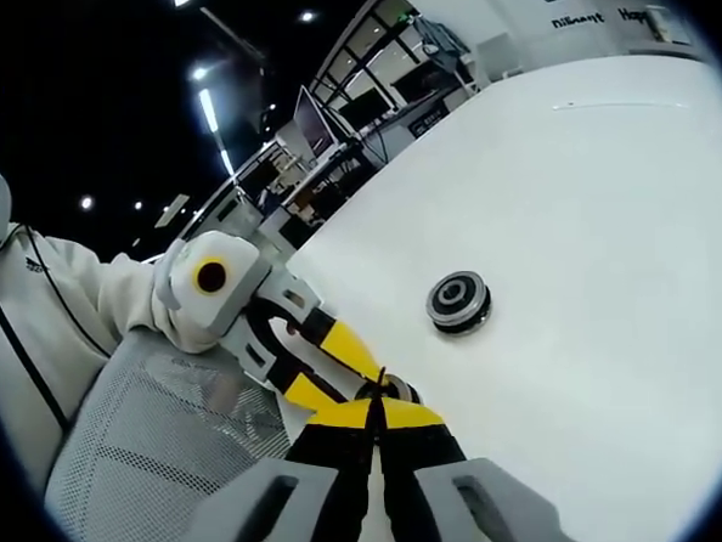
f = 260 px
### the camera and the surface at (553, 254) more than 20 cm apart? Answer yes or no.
no

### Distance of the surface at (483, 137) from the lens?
37.4 cm

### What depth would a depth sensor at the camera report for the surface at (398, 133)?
191.3 cm

